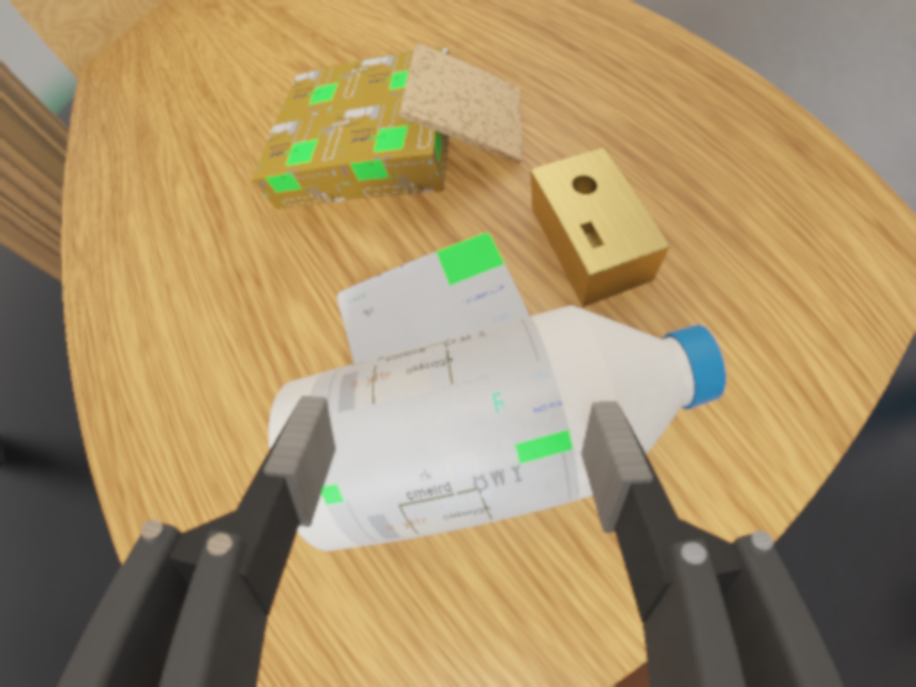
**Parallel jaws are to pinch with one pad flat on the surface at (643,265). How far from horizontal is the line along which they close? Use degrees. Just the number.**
1

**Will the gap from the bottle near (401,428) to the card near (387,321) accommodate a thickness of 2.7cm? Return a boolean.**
False

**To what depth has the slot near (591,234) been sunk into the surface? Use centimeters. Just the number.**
1.0

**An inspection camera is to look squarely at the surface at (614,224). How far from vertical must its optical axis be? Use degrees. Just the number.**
0

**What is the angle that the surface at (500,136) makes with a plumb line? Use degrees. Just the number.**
53

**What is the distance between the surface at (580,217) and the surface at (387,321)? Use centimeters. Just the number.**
10.4

